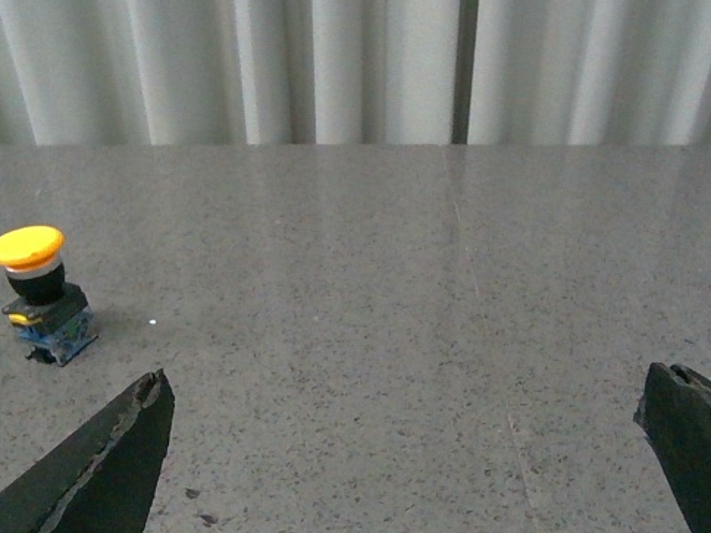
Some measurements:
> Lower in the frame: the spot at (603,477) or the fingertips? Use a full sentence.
The spot at (603,477) is lower in the frame.
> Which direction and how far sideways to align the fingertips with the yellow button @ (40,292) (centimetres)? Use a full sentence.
Lining my fingers up with the yellow button @ (40,292) takes a sideways move of 18 centimeters left.
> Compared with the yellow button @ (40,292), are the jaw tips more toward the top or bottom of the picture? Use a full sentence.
The jaw tips are closer to the bottom edge than the yellow button @ (40,292).
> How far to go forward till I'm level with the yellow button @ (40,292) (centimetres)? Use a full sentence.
Moving straight along its axis, the tool tip reaches the level of the yellow button @ (40,292) after 20 centimeters.
